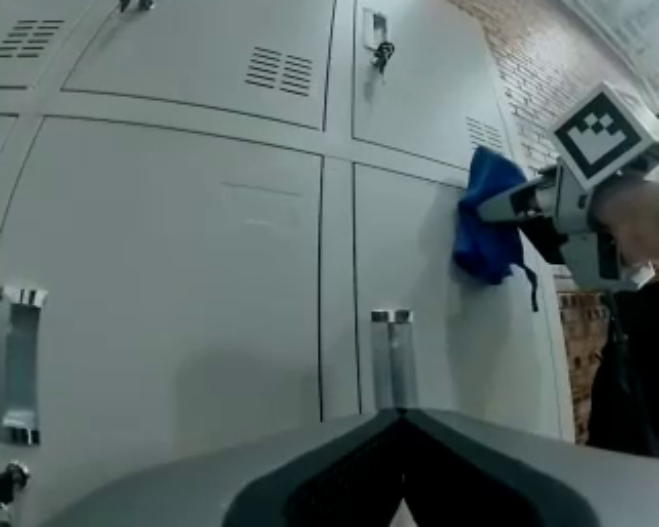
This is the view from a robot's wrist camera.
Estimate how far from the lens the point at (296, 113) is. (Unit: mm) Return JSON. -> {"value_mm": 303}
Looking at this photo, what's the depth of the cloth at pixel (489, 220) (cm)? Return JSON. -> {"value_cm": 28.6}
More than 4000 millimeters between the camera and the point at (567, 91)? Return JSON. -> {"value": false}
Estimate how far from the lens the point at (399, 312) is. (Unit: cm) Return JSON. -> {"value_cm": 27.2}
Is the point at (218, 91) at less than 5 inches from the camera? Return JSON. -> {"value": false}
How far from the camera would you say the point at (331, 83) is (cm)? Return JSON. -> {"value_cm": 33.0}
